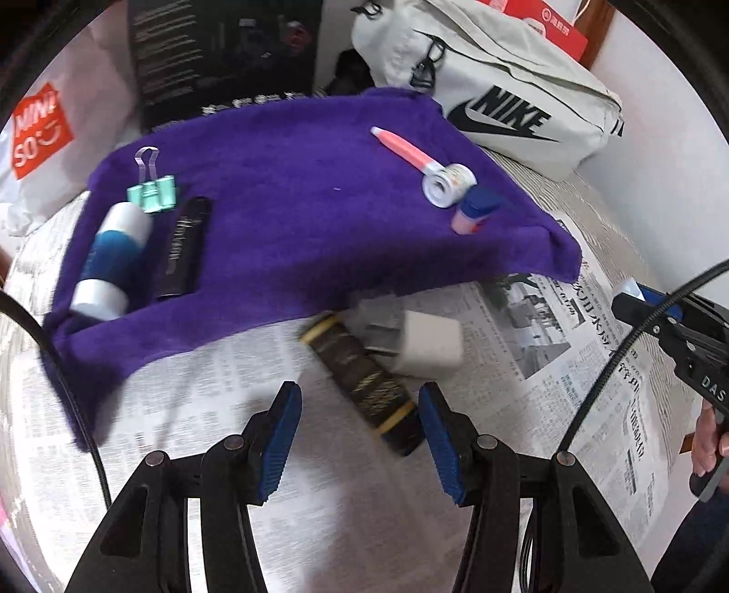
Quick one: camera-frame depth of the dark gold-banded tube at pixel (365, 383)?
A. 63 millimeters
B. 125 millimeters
B
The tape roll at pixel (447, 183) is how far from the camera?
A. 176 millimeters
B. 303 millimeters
A
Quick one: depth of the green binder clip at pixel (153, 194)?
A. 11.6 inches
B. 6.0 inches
B
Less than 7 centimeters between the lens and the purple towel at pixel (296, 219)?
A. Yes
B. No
B
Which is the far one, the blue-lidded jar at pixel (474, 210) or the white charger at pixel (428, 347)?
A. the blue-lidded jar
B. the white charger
A
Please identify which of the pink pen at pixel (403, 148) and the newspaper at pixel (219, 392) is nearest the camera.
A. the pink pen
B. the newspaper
B
